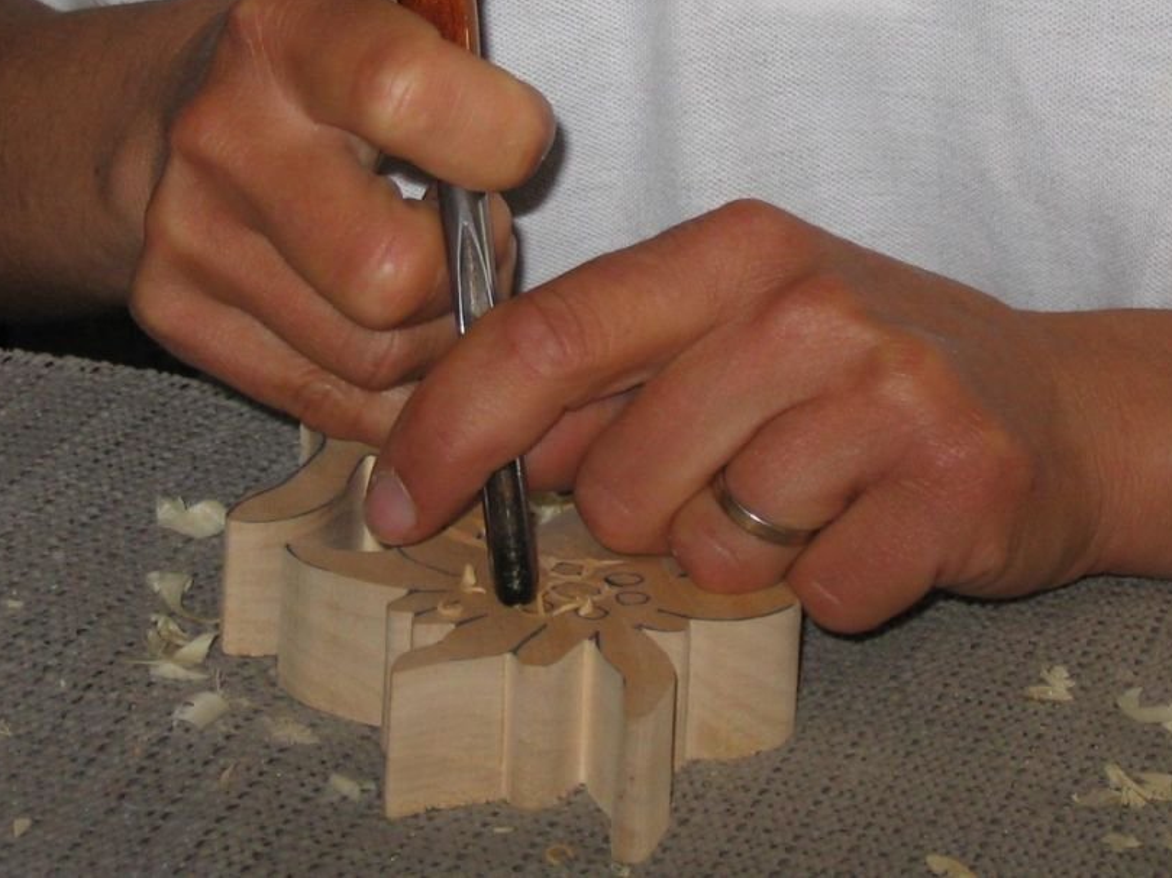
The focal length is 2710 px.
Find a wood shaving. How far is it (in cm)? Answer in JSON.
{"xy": [1137, 788], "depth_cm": 49.2}
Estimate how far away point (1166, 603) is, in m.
0.557
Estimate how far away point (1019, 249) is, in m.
0.661
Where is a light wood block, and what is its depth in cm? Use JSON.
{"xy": [496, 661], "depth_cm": 49.2}
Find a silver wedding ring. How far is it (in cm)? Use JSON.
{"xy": [755, 519], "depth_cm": 52.4}
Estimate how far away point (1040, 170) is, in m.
0.643
